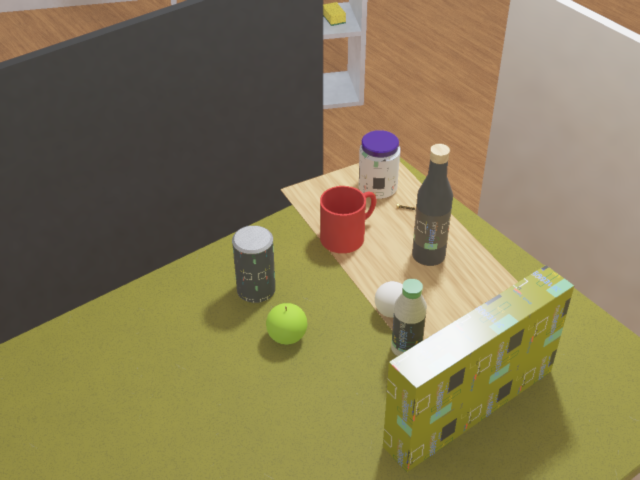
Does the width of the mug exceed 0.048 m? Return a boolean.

True

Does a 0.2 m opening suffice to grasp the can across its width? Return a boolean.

True

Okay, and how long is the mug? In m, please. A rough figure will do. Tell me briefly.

Roughly 0.1 m at its longest.

